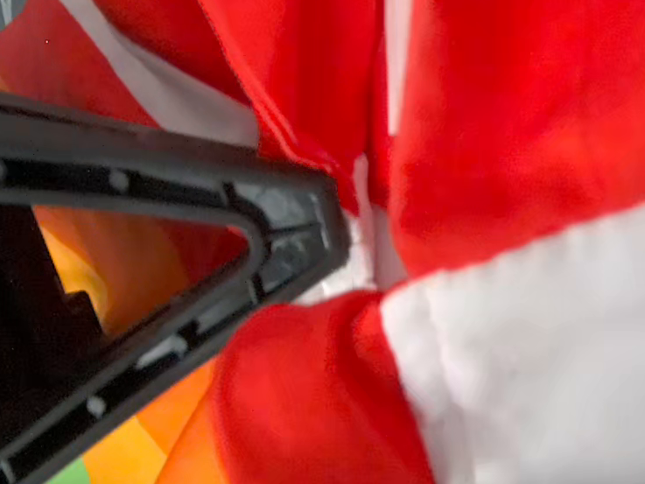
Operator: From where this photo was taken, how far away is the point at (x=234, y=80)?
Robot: The depth is 12.6 centimeters.
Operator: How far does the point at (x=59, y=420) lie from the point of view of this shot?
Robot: 11.1 centimeters from the camera.
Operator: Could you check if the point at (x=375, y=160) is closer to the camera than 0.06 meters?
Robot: No
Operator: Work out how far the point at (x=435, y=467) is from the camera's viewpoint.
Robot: Close to 9.3 centimeters.
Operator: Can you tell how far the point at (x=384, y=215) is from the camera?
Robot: 10.6 centimeters from the camera.
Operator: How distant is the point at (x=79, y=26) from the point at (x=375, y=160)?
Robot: They're about 8.1 centimeters apart.
